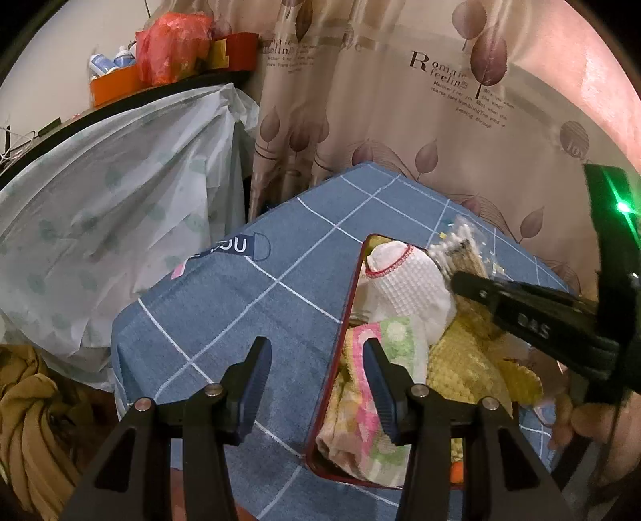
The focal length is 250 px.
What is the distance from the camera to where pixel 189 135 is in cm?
47.4

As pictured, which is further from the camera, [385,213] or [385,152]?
[385,152]

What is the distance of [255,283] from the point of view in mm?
253

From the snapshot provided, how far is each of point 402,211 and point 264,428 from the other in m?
0.376

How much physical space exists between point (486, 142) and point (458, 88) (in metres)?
0.122

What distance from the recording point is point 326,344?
0.221m

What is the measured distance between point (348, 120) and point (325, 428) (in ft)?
1.823

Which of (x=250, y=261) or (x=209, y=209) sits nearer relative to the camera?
(x=250, y=261)

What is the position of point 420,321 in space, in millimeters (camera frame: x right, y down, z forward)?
(80, 35, 175)

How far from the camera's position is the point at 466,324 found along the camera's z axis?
0.181m

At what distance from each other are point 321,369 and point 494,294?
151 mm

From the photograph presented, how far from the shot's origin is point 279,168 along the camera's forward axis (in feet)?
2.101

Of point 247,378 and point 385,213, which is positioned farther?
point 385,213

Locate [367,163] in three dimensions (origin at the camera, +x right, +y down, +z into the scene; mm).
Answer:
(118, -255, 512)

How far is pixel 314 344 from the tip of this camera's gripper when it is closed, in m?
0.093

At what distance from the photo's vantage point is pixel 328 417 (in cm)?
13.3

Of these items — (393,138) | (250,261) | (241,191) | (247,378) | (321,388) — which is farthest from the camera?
(241,191)

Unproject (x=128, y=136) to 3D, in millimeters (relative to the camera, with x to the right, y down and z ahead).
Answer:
(-411, -304, 358)

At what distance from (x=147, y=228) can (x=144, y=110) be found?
11.82 inches

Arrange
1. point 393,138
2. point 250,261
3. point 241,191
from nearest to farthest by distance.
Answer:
point 250,261 < point 393,138 < point 241,191

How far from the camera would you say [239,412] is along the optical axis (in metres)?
0.068

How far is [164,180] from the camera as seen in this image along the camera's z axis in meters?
0.494

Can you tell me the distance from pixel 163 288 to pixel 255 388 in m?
0.201

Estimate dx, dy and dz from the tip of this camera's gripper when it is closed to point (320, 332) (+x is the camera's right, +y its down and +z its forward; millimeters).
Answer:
(4, 18, 98)

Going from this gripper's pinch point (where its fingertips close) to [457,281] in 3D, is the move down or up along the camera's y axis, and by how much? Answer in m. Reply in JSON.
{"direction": "up", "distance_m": 0.030}

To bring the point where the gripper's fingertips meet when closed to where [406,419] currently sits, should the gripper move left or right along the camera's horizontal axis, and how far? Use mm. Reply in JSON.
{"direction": "right", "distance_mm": 29}

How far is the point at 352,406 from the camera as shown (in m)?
0.143
